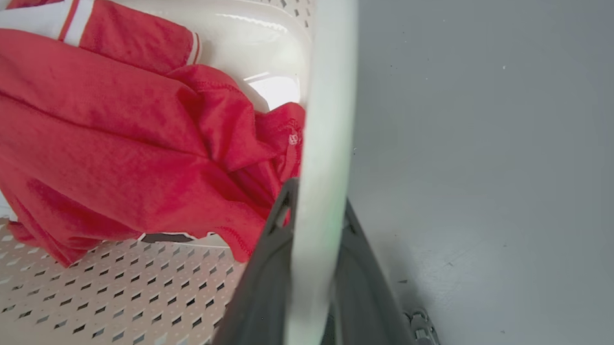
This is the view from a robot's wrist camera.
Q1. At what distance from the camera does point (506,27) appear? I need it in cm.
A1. 38.2

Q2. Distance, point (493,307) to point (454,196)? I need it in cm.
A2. 16.3

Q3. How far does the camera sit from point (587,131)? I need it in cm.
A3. 38.3

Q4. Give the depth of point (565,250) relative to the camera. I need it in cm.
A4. 40.6

